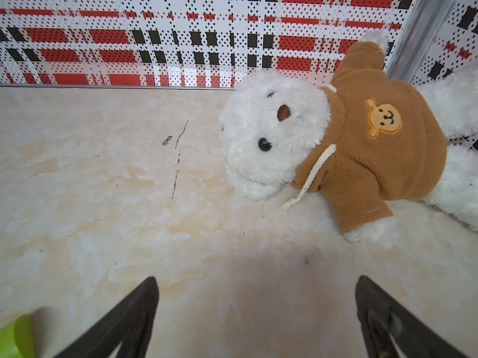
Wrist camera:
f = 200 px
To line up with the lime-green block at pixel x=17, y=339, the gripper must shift left.
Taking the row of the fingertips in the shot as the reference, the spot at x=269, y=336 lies below it.
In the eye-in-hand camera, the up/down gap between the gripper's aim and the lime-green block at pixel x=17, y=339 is 0.057 m down.
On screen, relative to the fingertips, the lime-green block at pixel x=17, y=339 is lower.
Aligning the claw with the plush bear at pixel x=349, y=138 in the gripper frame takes 0.090 m right and 0.034 m up.
